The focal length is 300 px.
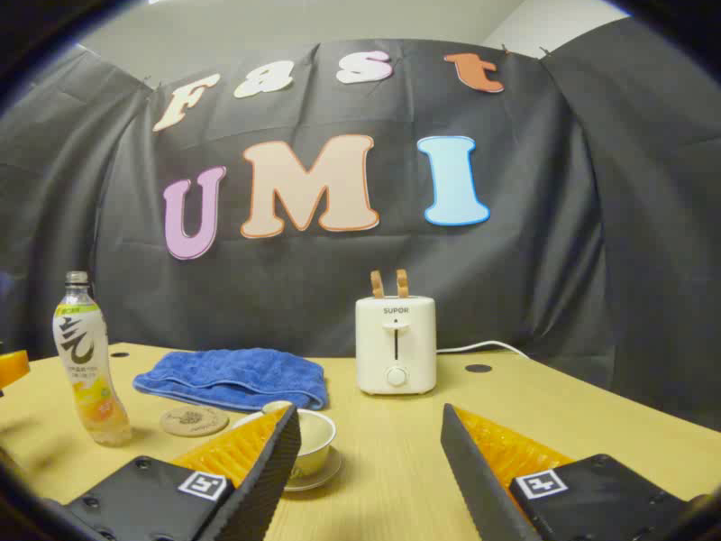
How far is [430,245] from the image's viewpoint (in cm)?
78.7

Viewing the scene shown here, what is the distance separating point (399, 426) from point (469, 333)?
1.595 ft

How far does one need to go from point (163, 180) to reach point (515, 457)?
119.3cm

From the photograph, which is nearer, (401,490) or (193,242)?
(401,490)

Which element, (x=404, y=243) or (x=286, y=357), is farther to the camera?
(x=404, y=243)

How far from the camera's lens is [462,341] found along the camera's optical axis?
2.448 ft

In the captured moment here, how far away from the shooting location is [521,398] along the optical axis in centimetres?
37.8

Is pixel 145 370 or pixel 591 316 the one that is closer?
pixel 145 370

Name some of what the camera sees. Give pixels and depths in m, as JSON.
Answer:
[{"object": "cup", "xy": [314, 432], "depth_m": 0.229}]

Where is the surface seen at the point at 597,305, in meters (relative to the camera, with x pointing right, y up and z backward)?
(0.780, -0.111, -0.707)

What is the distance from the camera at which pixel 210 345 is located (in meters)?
0.789

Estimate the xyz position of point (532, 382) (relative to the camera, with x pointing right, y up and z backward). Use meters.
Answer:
(0.329, -0.239, -0.441)

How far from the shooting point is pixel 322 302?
78.3 cm

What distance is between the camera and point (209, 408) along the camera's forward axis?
1.117 feet

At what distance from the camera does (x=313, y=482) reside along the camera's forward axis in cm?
17.7

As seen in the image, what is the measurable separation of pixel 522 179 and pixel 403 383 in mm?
748

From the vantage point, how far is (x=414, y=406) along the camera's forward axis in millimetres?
400

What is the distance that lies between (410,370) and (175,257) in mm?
822
